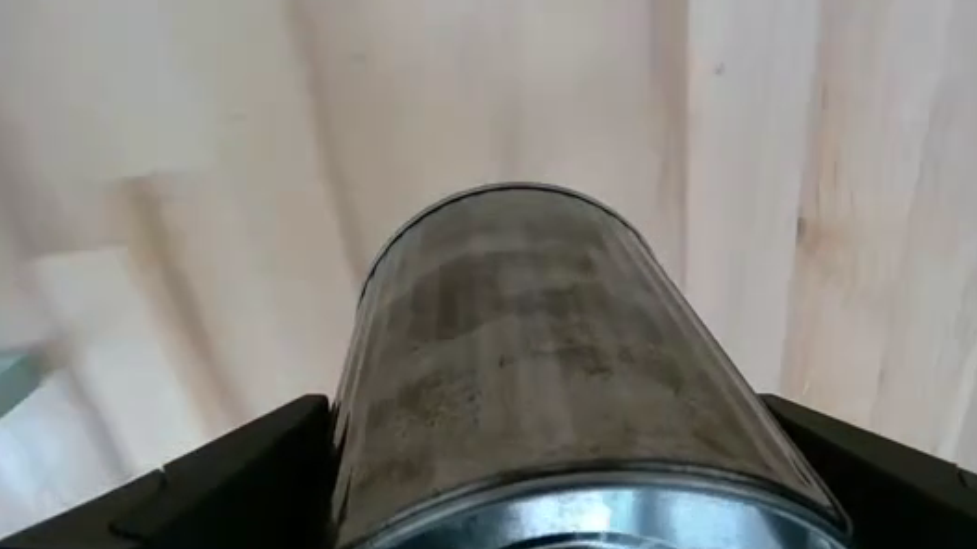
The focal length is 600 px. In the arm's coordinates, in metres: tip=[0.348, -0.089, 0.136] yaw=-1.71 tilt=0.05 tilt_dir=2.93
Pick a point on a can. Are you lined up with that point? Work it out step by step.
Can: pixel (538, 392)
Where the gripper would land: (544, 427)
Offset right in the picture ~ -0.003 m
Offset up in the picture ~ 0.025 m
Picture right, in the arm's axes = (cos(yaw), sin(yaw)) = (cos(-1.71), sin(-1.71)) = (-0.139, -0.990)
Picture up, in the arm's axes = (-sin(yaw), cos(yaw)) = (0.990, -0.139)
Move = offset right * picture right + offset up * picture up = -0.003 * (-0.139, -0.990) + 0.025 * (0.990, -0.139) = (0.025, -0.001) m
Goal = tip + move = (0.348, -0.089) + (0.025, -0.001) = (0.373, -0.090) m
Distance to move = sqrt(0.025**2 + (-0.001)**2) = 0.025 m
Lined up (within 0.02 m)? 0.025 >= 0.02, so no
